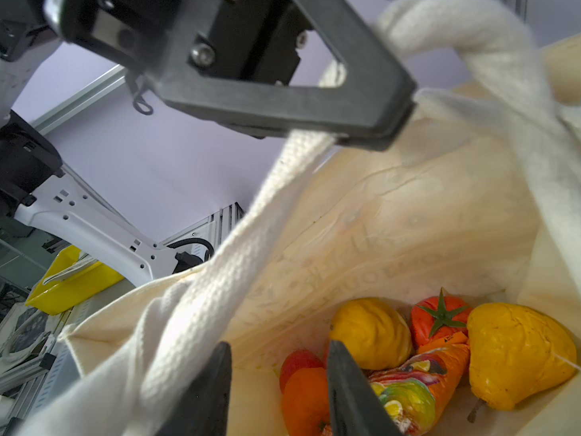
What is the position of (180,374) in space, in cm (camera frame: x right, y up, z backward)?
(-2.8, -3.6, -6.7)

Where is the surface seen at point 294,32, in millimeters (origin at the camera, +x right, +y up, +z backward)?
(2, 69, -102)

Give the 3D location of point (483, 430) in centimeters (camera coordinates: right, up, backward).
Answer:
(15.3, -15.8, -23.0)

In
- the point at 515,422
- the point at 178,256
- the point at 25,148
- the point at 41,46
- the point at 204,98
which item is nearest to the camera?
the point at 204,98

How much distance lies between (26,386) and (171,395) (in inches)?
34.33

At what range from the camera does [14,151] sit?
0.903 ft

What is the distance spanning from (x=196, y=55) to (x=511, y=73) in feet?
0.31

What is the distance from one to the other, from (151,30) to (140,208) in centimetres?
72.1

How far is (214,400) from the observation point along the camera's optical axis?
0.239ft

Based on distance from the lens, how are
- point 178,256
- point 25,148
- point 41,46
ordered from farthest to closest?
point 178,256 > point 25,148 > point 41,46

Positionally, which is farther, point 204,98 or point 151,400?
point 204,98

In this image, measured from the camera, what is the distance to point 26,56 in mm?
164

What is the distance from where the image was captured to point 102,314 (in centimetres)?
15.5

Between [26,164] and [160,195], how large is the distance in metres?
0.42

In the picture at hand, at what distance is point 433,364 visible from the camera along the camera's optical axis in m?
0.25

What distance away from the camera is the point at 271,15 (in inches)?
3.68

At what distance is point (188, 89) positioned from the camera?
8.8cm

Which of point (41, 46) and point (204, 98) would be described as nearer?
point (204, 98)

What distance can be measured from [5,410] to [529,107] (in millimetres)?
974

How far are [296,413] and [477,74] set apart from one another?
31.3 cm

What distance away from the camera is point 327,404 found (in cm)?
28.5

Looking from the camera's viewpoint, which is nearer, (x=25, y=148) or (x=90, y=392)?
(x=90, y=392)

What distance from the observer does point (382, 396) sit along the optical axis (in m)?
0.22
